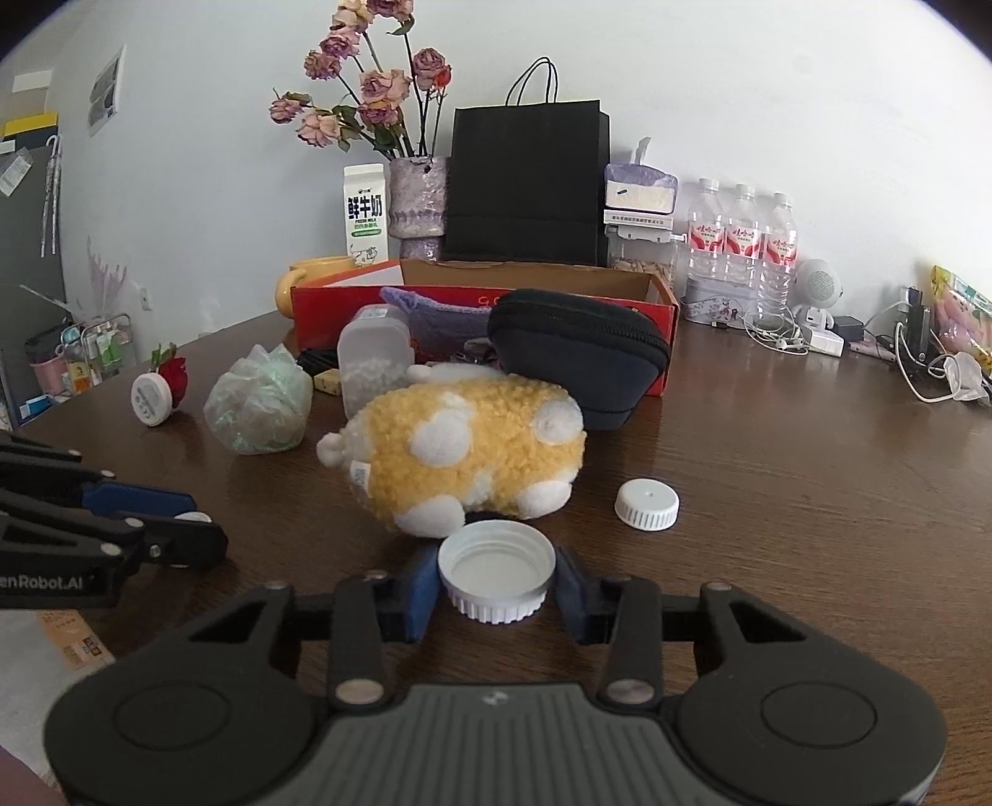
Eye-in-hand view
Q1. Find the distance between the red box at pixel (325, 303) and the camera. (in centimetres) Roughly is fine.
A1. Close to 37 centimetres.

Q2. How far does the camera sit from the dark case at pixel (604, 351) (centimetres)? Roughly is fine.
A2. About 16 centimetres from the camera.

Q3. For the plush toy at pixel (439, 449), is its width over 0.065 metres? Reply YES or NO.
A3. YES

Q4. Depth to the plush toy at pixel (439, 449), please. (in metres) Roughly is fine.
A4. Around 0.15 metres.

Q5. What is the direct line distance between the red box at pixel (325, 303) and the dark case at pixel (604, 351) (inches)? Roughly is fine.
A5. Somewhere around 11 inches.

